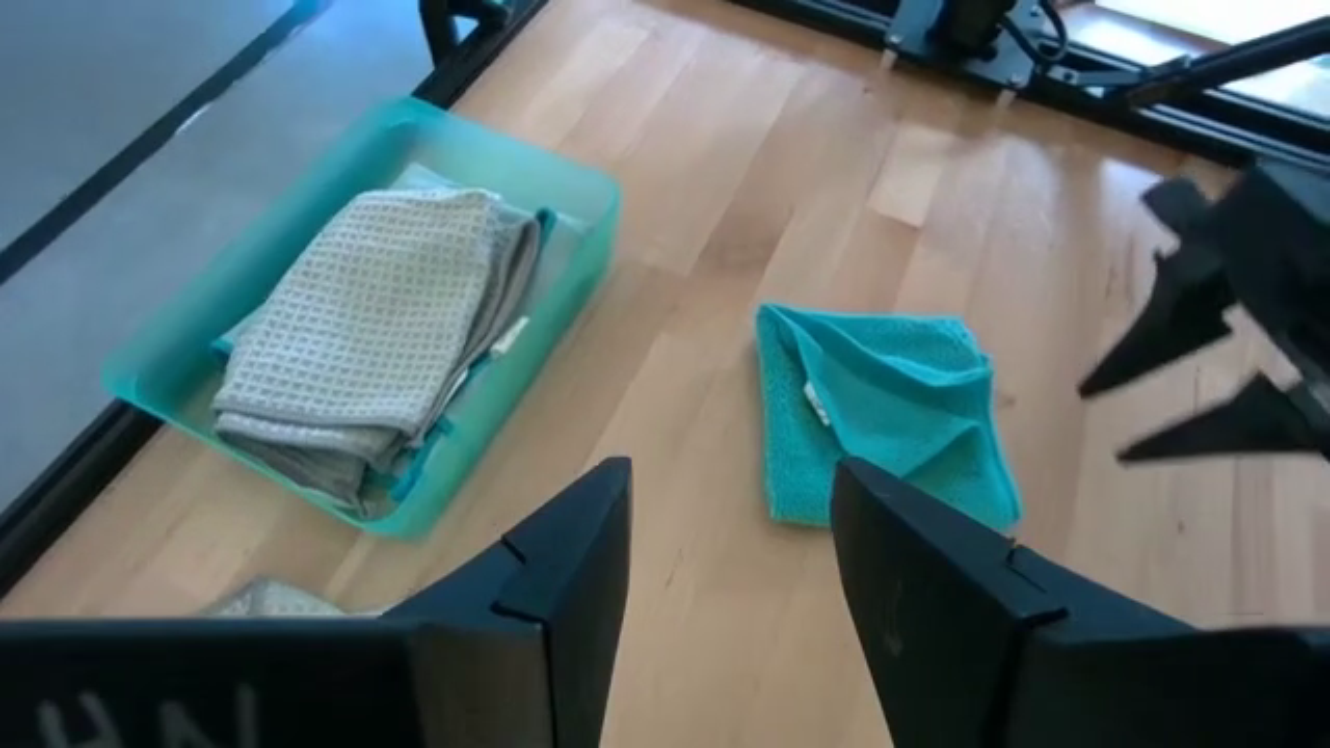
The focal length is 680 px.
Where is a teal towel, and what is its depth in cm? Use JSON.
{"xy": [894, 370], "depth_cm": 42.1}
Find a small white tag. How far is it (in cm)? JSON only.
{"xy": [811, 393], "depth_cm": 40.9}
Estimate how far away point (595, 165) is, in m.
0.52
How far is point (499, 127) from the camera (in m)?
0.53
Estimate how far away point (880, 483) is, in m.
0.10
